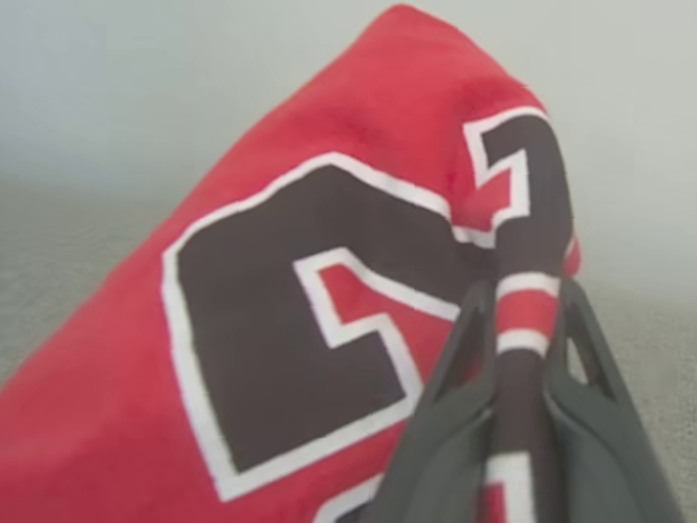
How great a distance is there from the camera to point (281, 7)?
1.423 ft

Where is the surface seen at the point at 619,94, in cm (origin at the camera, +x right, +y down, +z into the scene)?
(15.6, -10.0, 37.5)

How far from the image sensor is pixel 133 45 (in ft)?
1.61

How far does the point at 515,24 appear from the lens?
37.9 centimetres

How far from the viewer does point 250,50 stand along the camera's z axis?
458 millimetres

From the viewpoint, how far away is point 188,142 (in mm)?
515

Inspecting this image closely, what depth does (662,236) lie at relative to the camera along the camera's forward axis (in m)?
0.41

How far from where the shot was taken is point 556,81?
1.271 feet

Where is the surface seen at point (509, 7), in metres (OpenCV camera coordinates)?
(0.089, -0.145, 0.377)

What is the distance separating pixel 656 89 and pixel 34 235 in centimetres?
31.6

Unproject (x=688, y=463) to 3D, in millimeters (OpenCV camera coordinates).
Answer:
(112, 69, 206)

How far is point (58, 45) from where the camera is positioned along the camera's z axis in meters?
0.51

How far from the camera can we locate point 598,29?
0.36 metres
